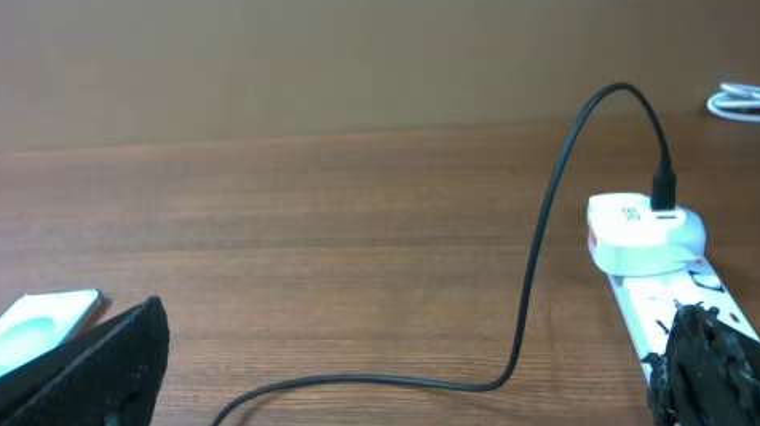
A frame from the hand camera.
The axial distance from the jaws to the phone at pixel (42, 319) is 0.20 meters.
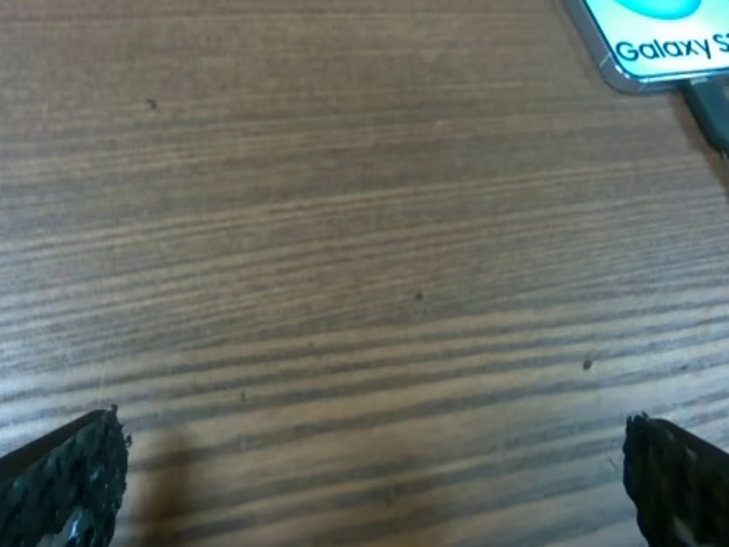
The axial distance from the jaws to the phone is 0.14 meters.
